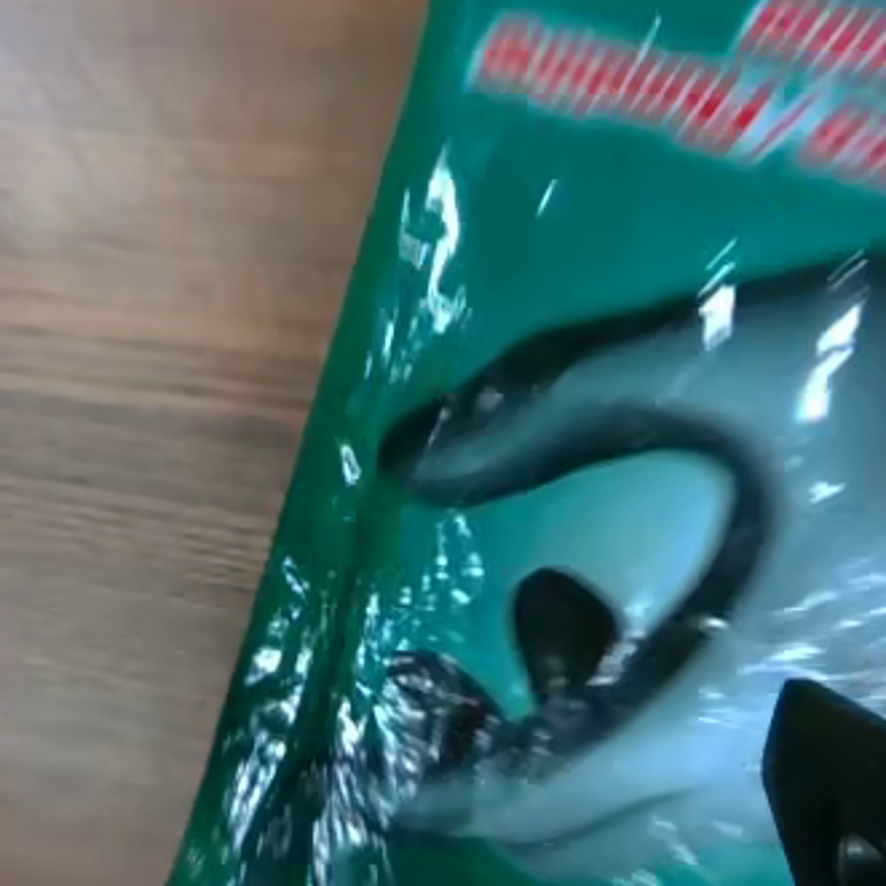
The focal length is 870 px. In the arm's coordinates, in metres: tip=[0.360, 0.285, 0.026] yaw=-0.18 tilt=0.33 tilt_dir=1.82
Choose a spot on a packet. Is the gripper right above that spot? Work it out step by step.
Packet: pixel (758, 432)
Where the gripper would land: (378, 617)
Gap right in the image ≈ 0.050 m
Gap up in the image ≈ 0.027 m
Image right, in the arm's axes = (cos(yaw), sin(yaw)) = (cos(-0.18), sin(-0.18)) = (0.984, -0.179)
Image up, in the arm's axes = (-sin(yaw), cos(yaw)) = (0.179, 0.984)
Move = gap right · image right + gap up · image up = 0.050 · (0.984, -0.179) + 0.027 · (0.179, 0.984) = (0.054, 0.018) m
Goal = tip + move = (0.360, 0.285) + (0.054, 0.018) = (0.414, 0.303) m
Length of the move = √(0.054² + 0.018²) = 0.057 m
Lined up (within 0.02 m)? 0.057 ≥ 0.02, so no
